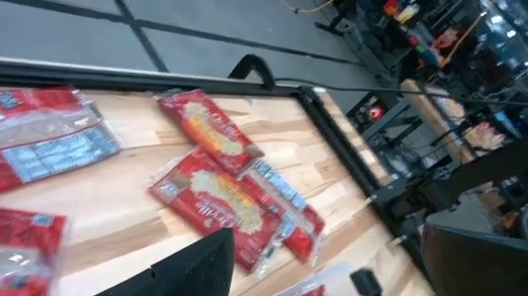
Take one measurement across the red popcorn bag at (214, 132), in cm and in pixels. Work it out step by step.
True size: about 15.9 cm
Edge pixels: (175, 94), (248, 166)
Apparent size = sqrt((248 - 175)^2 + (166 - 94)^2) = 103 px
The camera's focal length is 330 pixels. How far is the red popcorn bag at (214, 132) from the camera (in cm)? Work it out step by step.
Distance from the camera = focal length * true size / apparent size = 330 * 15.9 / 103 = 50.9 cm
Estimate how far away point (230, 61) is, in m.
2.643
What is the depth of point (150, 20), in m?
2.226
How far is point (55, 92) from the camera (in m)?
0.378
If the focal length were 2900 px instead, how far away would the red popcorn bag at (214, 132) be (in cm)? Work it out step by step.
Distance from the camera = focal length * true size / apparent size = 2900 * 15.9 / 103 = 447.7 cm
